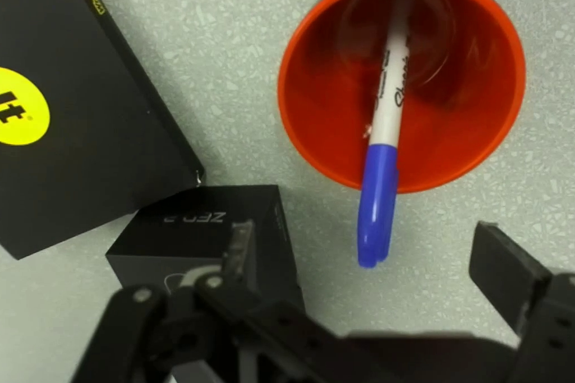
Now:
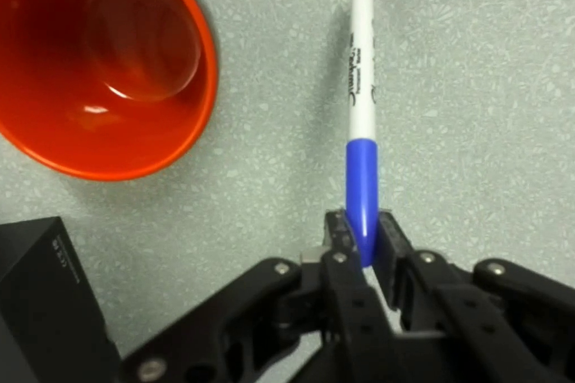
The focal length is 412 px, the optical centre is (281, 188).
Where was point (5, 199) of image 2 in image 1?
[235, 166]
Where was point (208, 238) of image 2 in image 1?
[407, 219]
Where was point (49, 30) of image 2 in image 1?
[320, 38]
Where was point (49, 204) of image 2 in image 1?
[270, 174]
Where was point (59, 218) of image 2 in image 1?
[276, 186]
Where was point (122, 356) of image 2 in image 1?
[304, 298]
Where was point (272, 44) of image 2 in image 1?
[530, 45]
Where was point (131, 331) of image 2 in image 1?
[316, 281]
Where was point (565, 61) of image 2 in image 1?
out of view
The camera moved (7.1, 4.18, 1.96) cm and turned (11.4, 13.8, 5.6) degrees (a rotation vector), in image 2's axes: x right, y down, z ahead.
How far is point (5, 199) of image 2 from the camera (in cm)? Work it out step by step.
In image 1: (235, 166)
Lens distortion: small
Corrected for the turn = (235, 166) rotated by (-11.4, -13.8, -5.6) degrees = (130, 260)
Shift in x = 130 - 5 = 125 px
Pixels from centre = 130 - 281 = -151 px
Depth = (focal length * move right - pixels from centre * move ahead) / shift = (412 * 7.1 - (-151) * 1.96) / 125 = (2925.2 - (-295.96)) / 125 = 3221.16 / 125 = 25.8 cm
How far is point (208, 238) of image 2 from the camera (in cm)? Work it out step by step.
In image 1: (407, 219)
Lens distortion: small
Corrected for the turn = (407, 219) rotated by (-11.4, -13.8, -5.6) degrees = (313, 293)
Shift in x = 313 - 208 = 105 px
Pixels from centre = 313 - 281 = 32 px
Depth = (focal length * move right - pixels from centre * move ahead) / shift = (412 * 7.1 - 32 * 1.96) / 105 = (2925.2 - 62.72) / 105 = 2862.48 / 105 = 27.3 cm
